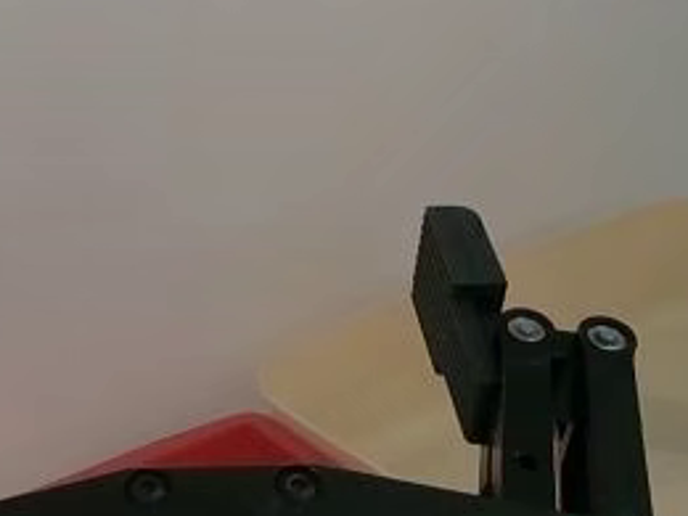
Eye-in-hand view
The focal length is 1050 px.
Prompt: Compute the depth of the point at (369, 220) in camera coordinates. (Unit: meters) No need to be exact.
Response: Approx. 0.63 meters

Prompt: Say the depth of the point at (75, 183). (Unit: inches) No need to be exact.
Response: Approx. 20 inches

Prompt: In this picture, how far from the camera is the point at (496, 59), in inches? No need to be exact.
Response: Approx. 26 inches

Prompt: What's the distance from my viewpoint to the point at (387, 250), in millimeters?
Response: Approx. 639 millimeters

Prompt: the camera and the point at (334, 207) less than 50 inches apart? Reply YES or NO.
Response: YES

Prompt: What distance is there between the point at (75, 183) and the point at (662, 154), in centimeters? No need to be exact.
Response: Approx. 45 centimeters

